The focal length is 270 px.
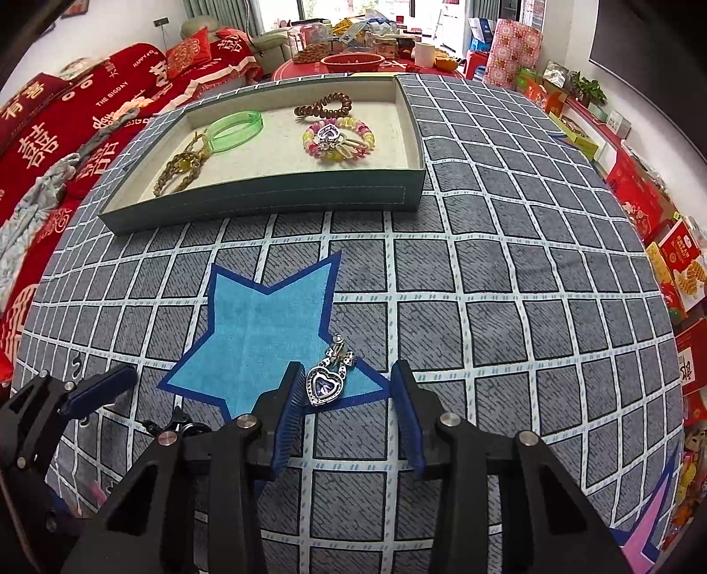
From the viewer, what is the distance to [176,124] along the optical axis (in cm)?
25.5

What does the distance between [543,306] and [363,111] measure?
26.2 cm

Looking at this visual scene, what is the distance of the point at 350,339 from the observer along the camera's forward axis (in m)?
0.138

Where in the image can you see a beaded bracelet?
(340, 139)

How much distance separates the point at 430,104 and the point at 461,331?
29.3 cm

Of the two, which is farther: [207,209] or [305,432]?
[207,209]

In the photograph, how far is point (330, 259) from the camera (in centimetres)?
16.1

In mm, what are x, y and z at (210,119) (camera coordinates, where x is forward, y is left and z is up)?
(279, 188, 252)

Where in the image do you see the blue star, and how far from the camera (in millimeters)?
(265,336), 142 millimeters

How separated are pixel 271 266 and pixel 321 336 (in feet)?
0.186

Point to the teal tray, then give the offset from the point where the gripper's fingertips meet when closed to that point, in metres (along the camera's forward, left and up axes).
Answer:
(265,199), offset (0.039, 0.055, 0.105)

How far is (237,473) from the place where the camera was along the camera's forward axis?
0.056 meters

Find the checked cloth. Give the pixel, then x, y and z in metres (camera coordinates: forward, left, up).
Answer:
(508, 274), at (0.147, -0.101, 0.017)

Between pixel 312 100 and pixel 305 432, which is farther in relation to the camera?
pixel 312 100

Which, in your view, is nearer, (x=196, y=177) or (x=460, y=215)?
(x=460, y=215)

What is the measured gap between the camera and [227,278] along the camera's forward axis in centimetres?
16.1

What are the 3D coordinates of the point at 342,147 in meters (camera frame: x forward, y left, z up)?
(0.194, 0.003, 0.125)

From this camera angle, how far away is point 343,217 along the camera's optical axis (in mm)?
175

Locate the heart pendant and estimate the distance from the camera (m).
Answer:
[325,387], 0.125 m

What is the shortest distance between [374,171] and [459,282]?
8.2cm

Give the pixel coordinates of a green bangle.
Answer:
[237,126]

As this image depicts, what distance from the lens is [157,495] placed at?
0.141 ft

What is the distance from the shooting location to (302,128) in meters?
0.235
